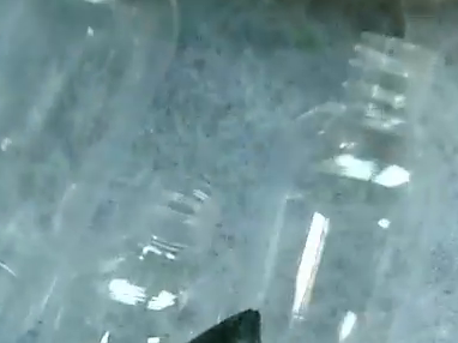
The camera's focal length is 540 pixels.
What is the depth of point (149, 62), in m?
0.137
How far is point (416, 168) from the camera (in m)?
0.141
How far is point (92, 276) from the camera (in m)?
0.155
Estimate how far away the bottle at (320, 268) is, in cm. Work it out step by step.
Real size: about 3.3 cm
Endpoints: (270, 258), (384, 282)
Size in the image = sqrt((384 - 270)^2 + (282 - 258)^2) = 116 px
Distance = focal length * real size / size in the image = 540 * 3.3 / 116 = 15.4 cm
